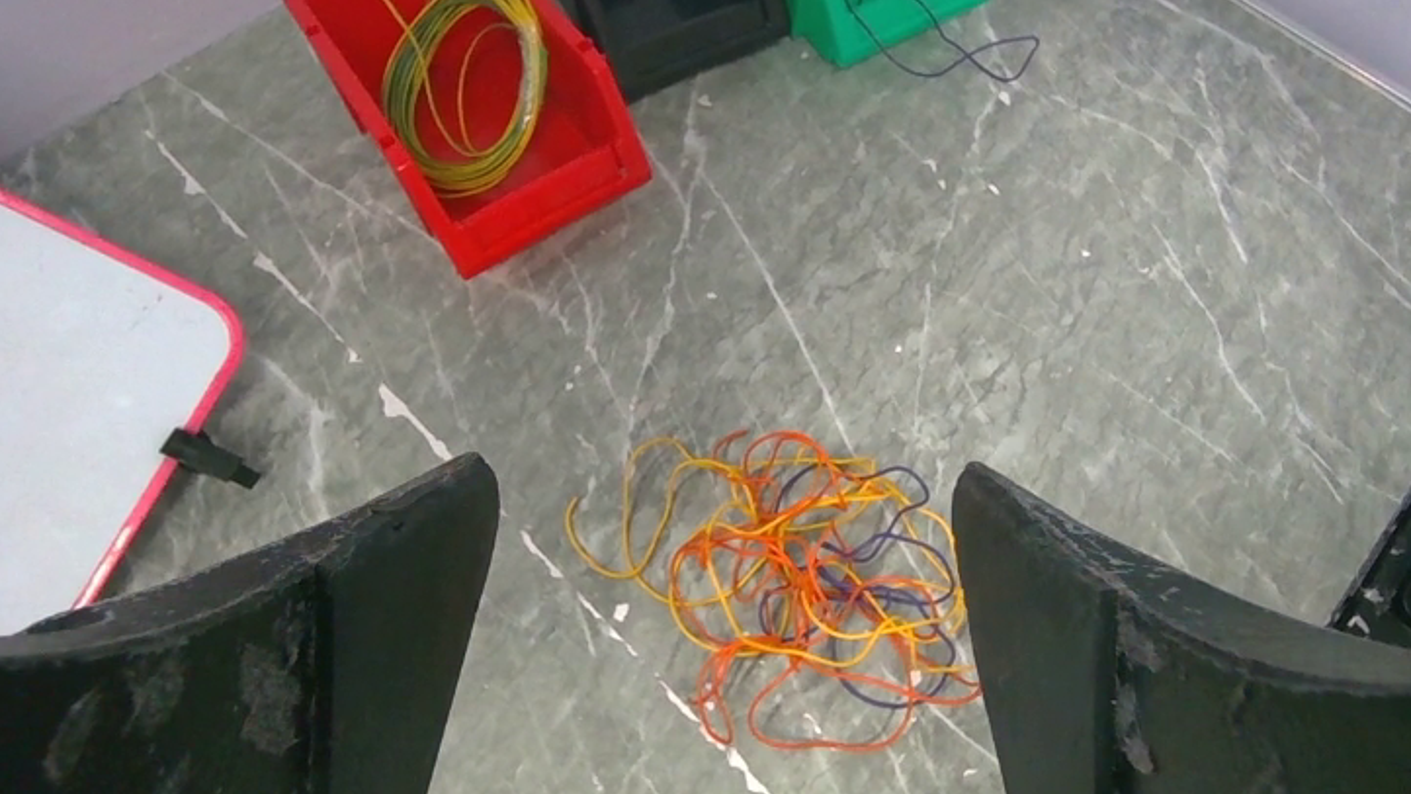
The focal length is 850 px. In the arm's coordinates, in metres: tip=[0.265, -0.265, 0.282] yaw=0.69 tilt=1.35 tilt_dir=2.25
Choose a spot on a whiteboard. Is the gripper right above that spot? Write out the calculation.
Whiteboard: at (86, 349)
Where the gripper would land: (713, 672)
Error right in the image ≈ -0.279 m
Error up in the image ≈ 0.117 m
Image right, in the arm's axes = (cos(yaw), sin(yaw)) = (cos(0.69), sin(0.69)) = (0.771, 0.637)
Image up, in the arm's axes = (-sin(yaw), cos(yaw)) = (-0.637, 0.771)
Move = error right × image right + error up × image up = -0.279 × (0.771, 0.637) + 0.117 × (-0.637, 0.771) = (-0.290, -0.088) m
New position = tip + move = (0.265, -0.265) + (-0.290, -0.088) = (-0.025, -0.353) m
Length of the move = √((-0.290)² + (-0.088)²) = 0.303 m
Lined up (within 0.02 m)? 0.303 ≥ 0.02, so no
